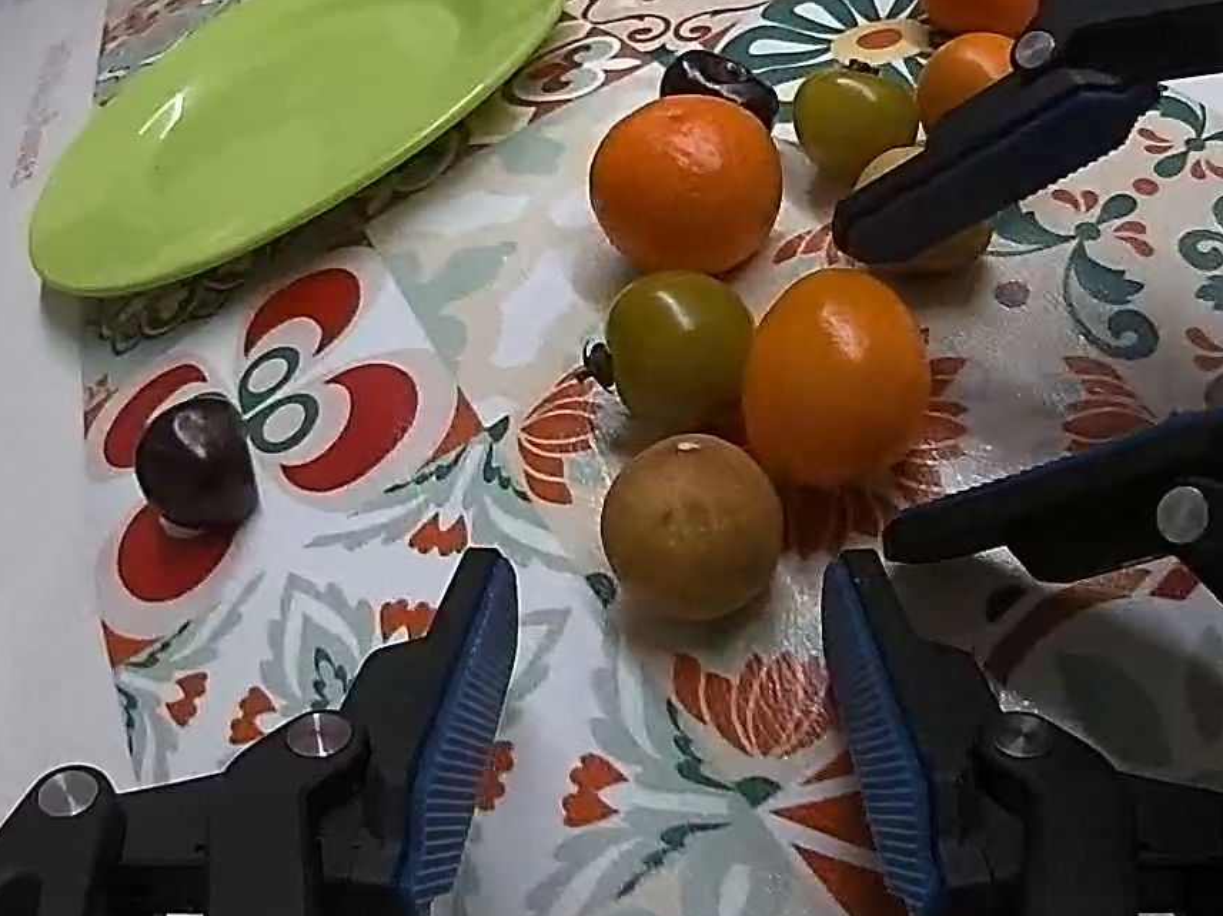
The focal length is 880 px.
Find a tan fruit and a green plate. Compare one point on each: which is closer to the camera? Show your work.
Tan fruit: at (689, 521), depth ≈ 12.2 cm
Green plate: at (348, 63), depth ≈ 29.9 cm
Depths: 12.2 < 29.9
Closer to the camera: tan fruit
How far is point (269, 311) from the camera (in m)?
0.22
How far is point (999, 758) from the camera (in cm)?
7.1
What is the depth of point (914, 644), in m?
0.10
